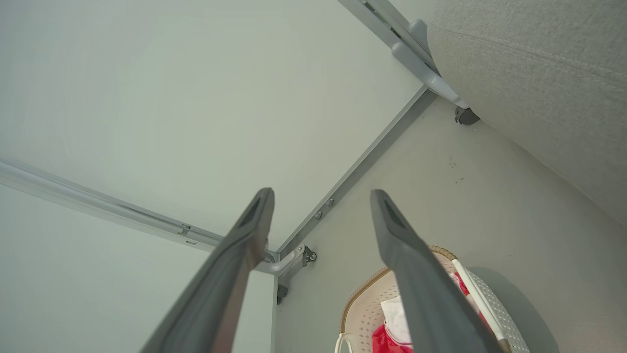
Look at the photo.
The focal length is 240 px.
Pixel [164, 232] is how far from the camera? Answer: The distance between the lens and pixel [164, 232] is 34.0 inches.
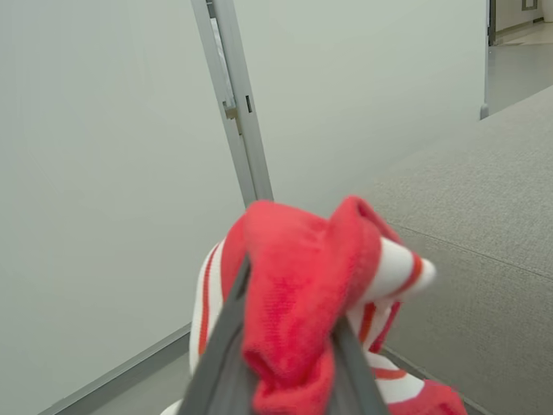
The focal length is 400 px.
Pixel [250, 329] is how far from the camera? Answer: The distance between the lens and pixel [250, 329] is 2.8 inches.
